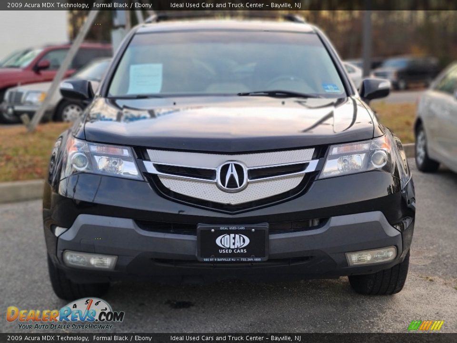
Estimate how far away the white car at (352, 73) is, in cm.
629.7
